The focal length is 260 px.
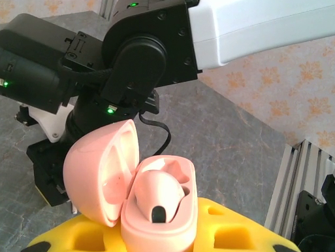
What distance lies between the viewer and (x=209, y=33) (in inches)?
6.76

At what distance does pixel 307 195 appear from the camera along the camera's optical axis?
1.751 ft

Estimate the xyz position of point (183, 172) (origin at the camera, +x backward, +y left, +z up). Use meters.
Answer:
(-0.084, -0.005, -0.015)

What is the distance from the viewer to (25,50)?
0.187 meters

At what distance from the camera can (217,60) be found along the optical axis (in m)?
0.185

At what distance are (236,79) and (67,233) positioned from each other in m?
0.729

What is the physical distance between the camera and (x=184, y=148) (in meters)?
0.509

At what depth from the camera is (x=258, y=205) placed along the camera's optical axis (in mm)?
476

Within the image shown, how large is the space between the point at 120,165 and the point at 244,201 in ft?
1.434

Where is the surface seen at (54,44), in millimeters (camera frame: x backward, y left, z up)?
(-191, 87, 63)

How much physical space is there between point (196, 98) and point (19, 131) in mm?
415

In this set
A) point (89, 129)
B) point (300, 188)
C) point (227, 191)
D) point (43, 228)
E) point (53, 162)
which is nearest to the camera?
point (89, 129)

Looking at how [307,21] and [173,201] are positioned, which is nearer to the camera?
[173,201]

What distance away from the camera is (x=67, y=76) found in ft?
0.636

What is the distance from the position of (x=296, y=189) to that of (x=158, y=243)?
572 mm

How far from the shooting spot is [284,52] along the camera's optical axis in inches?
25.57

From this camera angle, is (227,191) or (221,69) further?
(221,69)

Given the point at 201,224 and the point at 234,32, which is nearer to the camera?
the point at 201,224

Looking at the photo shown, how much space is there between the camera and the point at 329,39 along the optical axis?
59.2cm

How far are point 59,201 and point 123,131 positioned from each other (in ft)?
0.806

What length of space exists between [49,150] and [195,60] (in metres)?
0.184

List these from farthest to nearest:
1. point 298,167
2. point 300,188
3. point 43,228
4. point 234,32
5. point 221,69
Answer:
point 221,69 > point 298,167 > point 300,188 > point 43,228 > point 234,32

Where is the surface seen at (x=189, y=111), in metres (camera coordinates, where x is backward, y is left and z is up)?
(-0.605, -0.052, 0.034)
